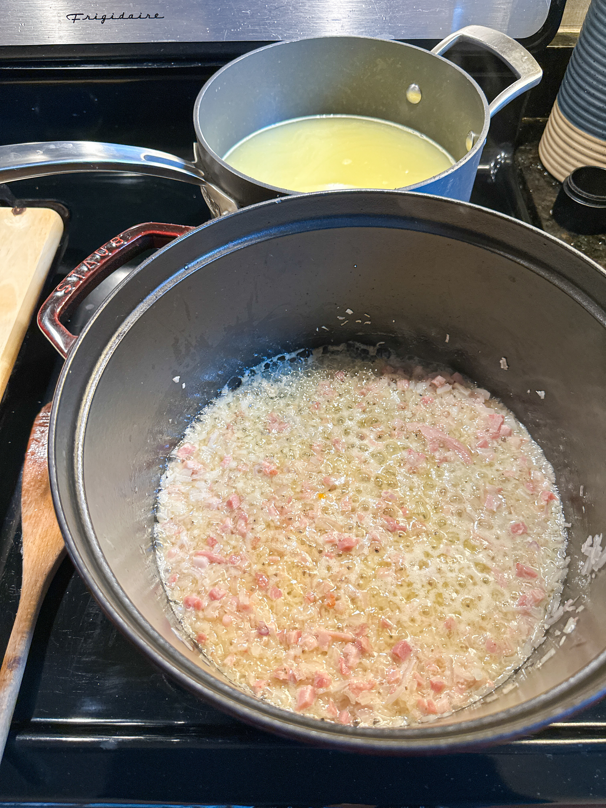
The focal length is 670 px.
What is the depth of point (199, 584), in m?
0.378
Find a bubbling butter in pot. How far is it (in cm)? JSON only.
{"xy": [360, 537], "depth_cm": 39.1}
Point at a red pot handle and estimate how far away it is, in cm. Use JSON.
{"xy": [96, 275], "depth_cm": 41.2}
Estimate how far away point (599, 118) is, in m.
0.482
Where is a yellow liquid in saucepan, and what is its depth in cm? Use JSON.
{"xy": [338, 154], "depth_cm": 48.6}
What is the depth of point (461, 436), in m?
0.432
